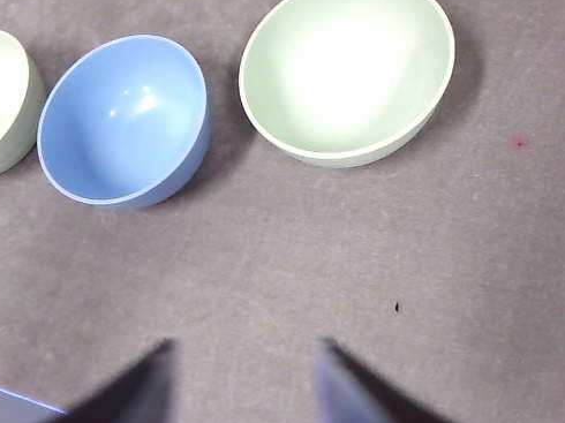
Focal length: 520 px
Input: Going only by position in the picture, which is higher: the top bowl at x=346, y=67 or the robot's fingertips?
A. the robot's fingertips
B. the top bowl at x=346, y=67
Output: B.
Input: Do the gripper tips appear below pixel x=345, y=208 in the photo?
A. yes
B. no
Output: A.
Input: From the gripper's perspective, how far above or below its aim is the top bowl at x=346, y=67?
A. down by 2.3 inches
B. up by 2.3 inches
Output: B.
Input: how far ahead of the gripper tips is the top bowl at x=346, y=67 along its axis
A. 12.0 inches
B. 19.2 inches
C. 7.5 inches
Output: A.
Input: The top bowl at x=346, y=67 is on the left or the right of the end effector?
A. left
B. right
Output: B.
